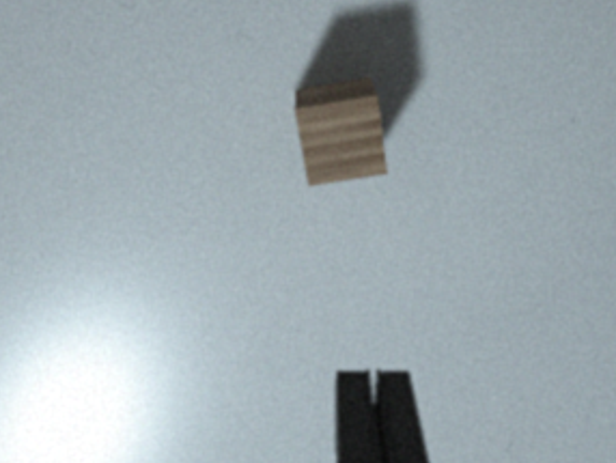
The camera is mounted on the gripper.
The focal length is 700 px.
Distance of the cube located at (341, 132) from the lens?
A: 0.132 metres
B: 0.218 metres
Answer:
B
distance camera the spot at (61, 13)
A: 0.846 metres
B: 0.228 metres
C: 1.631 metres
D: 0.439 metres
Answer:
B
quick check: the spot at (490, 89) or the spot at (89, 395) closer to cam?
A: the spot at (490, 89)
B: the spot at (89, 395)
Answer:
A
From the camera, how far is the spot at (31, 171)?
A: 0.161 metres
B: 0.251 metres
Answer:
B
